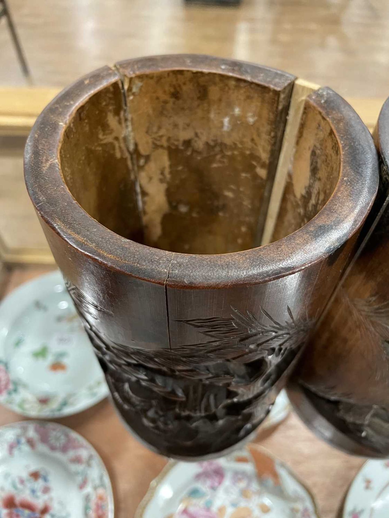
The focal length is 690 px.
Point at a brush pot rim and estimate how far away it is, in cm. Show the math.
Position in the image: (219, 264)
Edge pixels: (25, 173), (372, 199)
Size in pixels = √((372 - 25)² + (199 - 173)²) = 348 px
True size ≈ 13.8 cm
Depth = focal length · true size / size in pixels = 690 · 13.8 / 348 = 27.4 cm
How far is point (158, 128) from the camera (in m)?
0.360
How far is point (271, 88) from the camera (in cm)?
32.4
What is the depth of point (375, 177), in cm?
28.0
